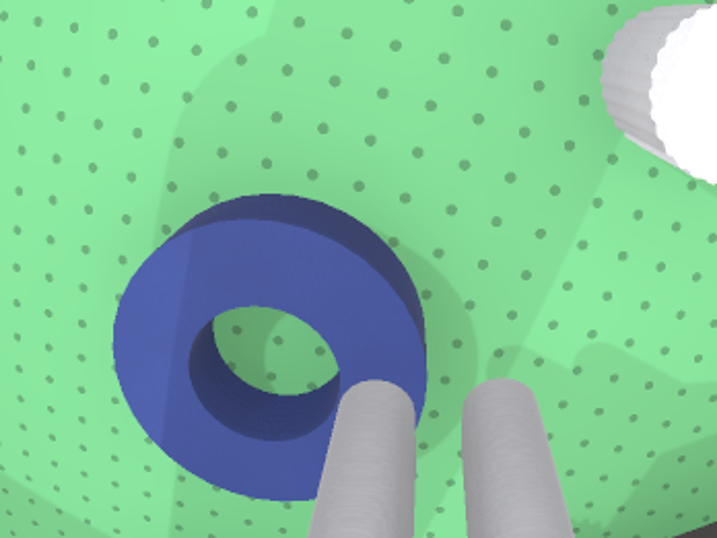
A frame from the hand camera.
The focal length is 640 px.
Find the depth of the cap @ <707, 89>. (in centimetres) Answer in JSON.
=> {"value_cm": 9.2}
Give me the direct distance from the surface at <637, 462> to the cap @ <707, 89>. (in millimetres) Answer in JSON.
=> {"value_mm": 103}
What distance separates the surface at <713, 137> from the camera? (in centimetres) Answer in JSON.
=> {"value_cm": 9.4}
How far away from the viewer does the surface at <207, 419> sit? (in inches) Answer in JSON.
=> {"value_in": 5.3}
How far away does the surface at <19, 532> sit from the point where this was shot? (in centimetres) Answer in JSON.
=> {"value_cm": 18.3}
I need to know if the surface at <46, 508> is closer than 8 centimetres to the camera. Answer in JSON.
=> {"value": false}
